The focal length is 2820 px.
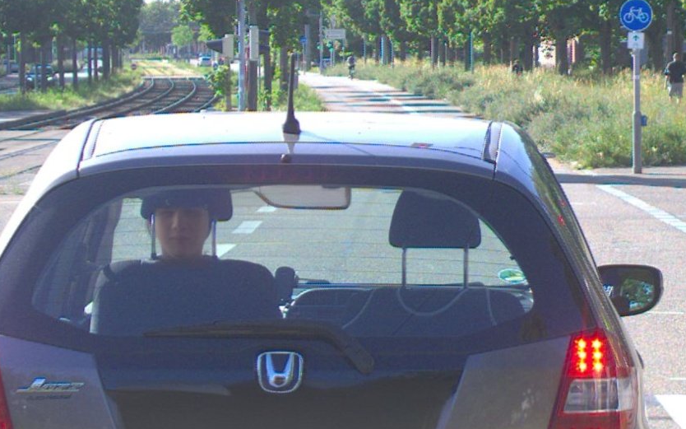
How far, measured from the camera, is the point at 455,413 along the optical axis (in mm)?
5769

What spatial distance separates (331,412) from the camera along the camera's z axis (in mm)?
5779

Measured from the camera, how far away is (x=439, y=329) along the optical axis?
284 inches

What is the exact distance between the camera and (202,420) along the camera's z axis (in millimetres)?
5755

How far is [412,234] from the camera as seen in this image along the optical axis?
7195mm

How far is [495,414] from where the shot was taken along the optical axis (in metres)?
5.73
